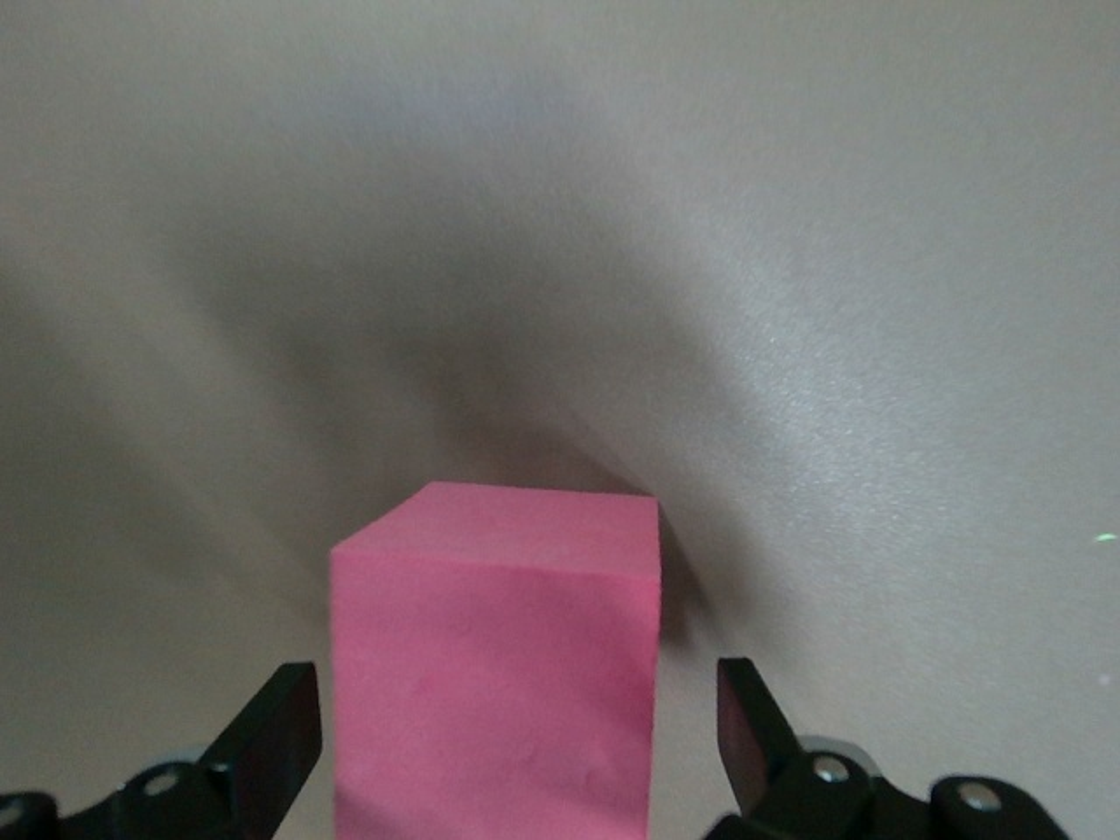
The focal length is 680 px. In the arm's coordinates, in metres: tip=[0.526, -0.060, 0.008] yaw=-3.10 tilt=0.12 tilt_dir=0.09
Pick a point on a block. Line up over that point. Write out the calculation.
Block: pixel (496, 611)
Where the gripper would land: (519, 669)
Offset right in the picture ≈ 0.005 m (measured parallel to the ground, though from here the point appears left of the landing spot)
Offset up in the picture ≈ 0.034 m
Picture right, in the arm's axes = (cos(yaw), sin(yaw)) = (cos(-3.10), sin(-3.10)) = (-0.999, -0.042)
Picture up, in the arm's axes = (-sin(yaw), cos(yaw)) = (0.042, -0.999)
Move = offset right × picture right + offset up × picture up = 0.005 × (-0.999, -0.042) + 0.034 × (0.042, -0.999) = (-0.004, -0.034) m
Goal = tip + move = (0.526, -0.060) + (-0.004, -0.034) = (0.522, -0.094) m
Distance to move = √((-0.004)² + (-0.034)²) = 0.034 m
Already lined up (within 0.02 m)? 0.034 ≥ 0.02, so no
